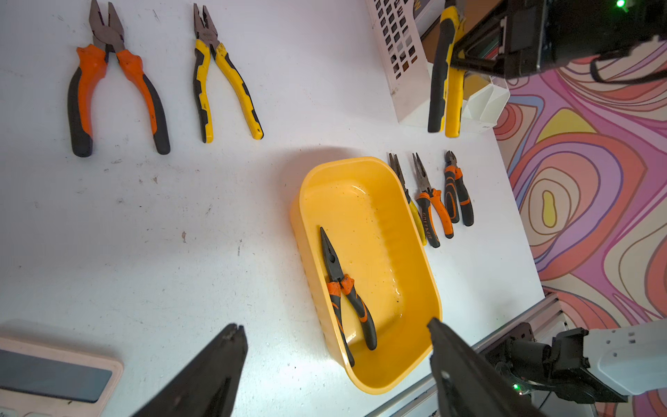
How far does the camera sit from the yellow-and-black-handled steel combination pliers @ (209, 47)? Tell me briefly.
Answer:
Maybe 0.295 m.
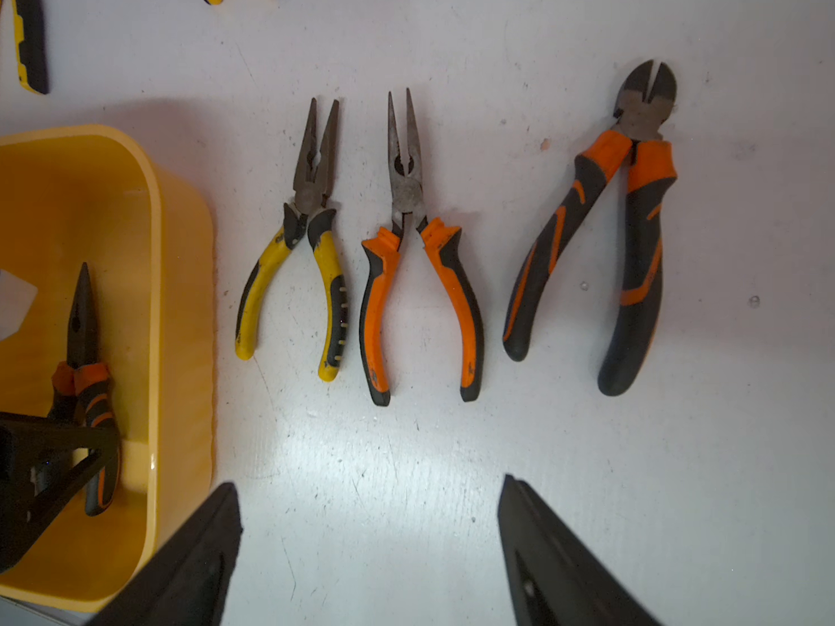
How far does the camera sit from the orange-and-black pliers @ (633, 138)? Tell me briefly.
Answer:
Maybe 0.195 m.
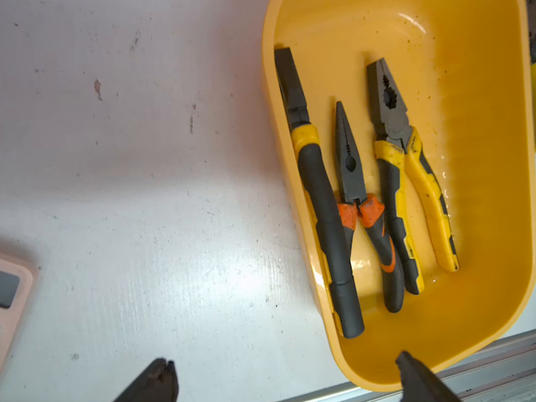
How far does the camera sit from the yellow-and-black-handled steel combination pliers @ (400, 155)? Tell me briefly.
Answer:
Maybe 0.216 m.
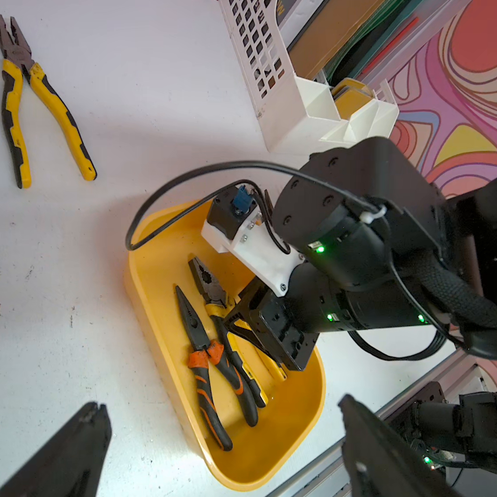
How far does the camera sit from the yellow-and-black-handled steel combination pliers @ (18, 64)? Tell me briefly.
Answer:
Maybe 0.296 m.
